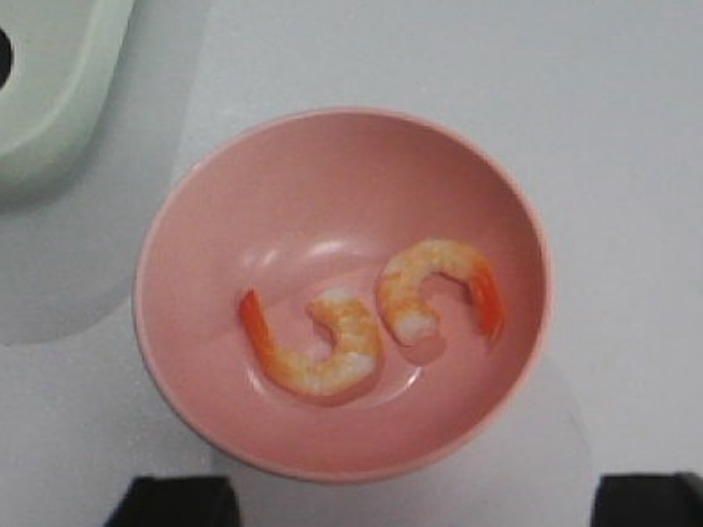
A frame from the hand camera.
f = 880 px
Of the spot at pixel (191, 349) and the spot at pixel (468, 108), which lies nearer to the camera?
The spot at pixel (191, 349)
From the camera's point of view, is the spot at pixel (311, 348) more than 9.9 inches away? Return a boolean.
True
Work out how far the spot at pixel (191, 349) is from the spot at pixel (468, 108). Use inches. Roughly is fine.
7 inches
i need the depth for the spot at pixel (373, 171)
Use inches. Roughly is fine.
13 inches
The spot at pixel (605, 67) or the spot at pixel (696, 292): which one is farther away from the camera?
The spot at pixel (605, 67)
what depth is the spot at pixel (412, 173) at
Use inches. Roughly is fine.
13 inches
